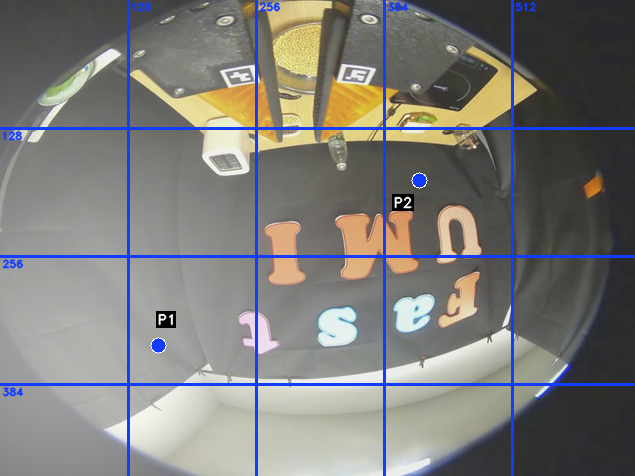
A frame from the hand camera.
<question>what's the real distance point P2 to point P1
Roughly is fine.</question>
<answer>154 cm.</answer>
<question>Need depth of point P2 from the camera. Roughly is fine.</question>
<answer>90 cm.</answer>
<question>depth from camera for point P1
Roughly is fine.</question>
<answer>67 cm.</answer>
